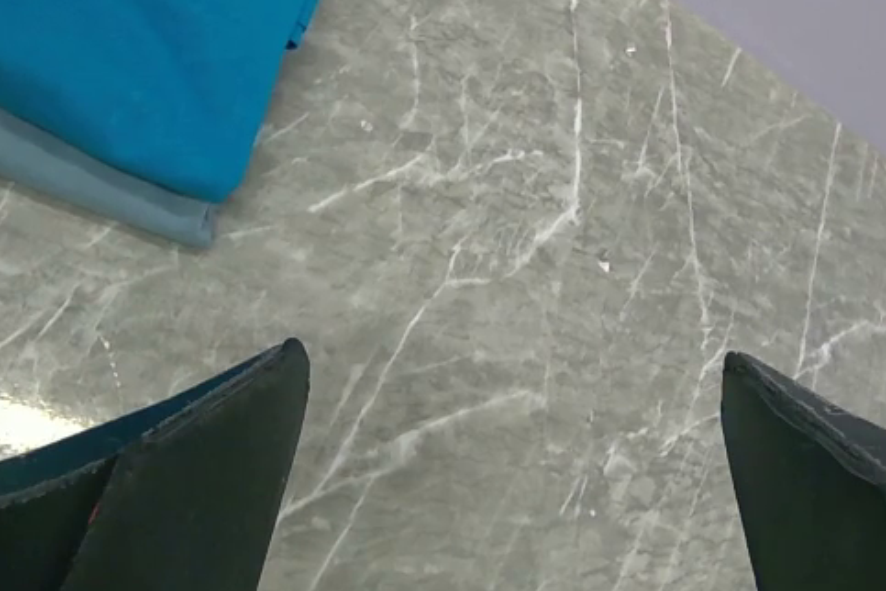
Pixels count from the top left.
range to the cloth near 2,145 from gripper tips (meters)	0.259
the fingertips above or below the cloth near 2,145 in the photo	below
